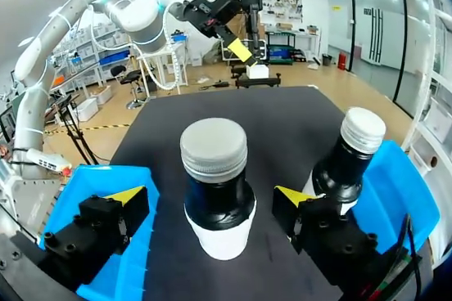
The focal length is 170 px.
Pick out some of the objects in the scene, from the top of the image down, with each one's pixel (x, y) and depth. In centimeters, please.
1. blue plastic bin: [117, 56]; 336.6 cm
2. red fire extinguisher: [341, 61]; 315.9 cm
3. white storage bin: [196, 61]; 379.1 cm
4. black stool: [133, 78]; 218.6 cm
5. white storage bin: [103, 96]; 256.3 cm
6. white storage bin: [88, 109]; 215.3 cm

